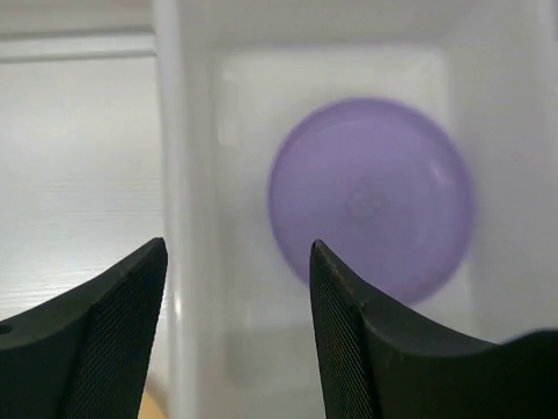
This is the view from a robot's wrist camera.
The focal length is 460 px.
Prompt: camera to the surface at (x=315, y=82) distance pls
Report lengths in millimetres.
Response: The depth is 431 millimetres.

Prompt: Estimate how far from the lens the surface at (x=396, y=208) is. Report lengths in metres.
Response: 0.430 metres.

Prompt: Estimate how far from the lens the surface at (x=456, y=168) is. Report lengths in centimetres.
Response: 43.3 centimetres or so.

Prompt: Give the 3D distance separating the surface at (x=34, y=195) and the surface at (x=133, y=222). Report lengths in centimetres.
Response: Roughly 9.3 centimetres in a straight line.

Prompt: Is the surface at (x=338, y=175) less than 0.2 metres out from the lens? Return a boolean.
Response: False

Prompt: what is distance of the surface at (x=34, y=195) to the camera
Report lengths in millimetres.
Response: The surface at (x=34, y=195) sits about 394 millimetres away.

